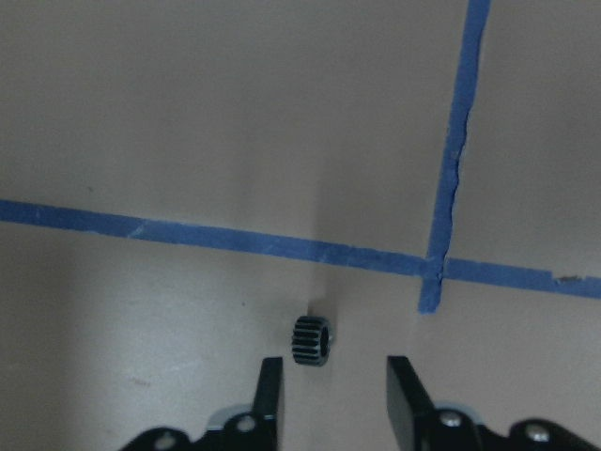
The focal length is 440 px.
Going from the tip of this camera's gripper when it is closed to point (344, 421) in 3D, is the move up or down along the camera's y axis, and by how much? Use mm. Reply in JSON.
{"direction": "down", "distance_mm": 36}

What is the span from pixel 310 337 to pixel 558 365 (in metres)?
0.120

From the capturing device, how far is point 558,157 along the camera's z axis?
20.0 centimetres

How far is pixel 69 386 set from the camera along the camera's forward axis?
210 millimetres

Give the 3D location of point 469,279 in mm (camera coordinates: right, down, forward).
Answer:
(78, 25, 204)

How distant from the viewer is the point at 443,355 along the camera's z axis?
0.680ft

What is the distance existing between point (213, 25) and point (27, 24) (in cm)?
8.5

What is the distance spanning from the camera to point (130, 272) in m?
0.205

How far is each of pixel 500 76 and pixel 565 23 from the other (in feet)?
0.124

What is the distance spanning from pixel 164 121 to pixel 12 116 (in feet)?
0.232

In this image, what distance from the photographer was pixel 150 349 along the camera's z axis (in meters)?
0.208

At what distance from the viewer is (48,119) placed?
201mm

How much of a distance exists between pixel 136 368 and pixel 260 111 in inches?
5.32

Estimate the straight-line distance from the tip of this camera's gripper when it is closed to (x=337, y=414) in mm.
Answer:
60

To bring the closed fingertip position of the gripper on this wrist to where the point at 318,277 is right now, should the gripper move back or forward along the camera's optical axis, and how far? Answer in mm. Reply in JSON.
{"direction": "forward", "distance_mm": 45}

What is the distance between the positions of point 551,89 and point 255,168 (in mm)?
139

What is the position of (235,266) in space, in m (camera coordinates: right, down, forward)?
(-0.031, 0.019, 0.205)

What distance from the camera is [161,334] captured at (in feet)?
0.680

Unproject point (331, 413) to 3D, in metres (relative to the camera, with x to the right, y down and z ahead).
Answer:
(0.014, 0.090, 0.210)

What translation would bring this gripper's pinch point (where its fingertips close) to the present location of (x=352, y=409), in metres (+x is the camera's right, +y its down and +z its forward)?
(0.012, 0.030, 0.049)

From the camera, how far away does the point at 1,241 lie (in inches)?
8.06

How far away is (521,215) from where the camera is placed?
0.202 m
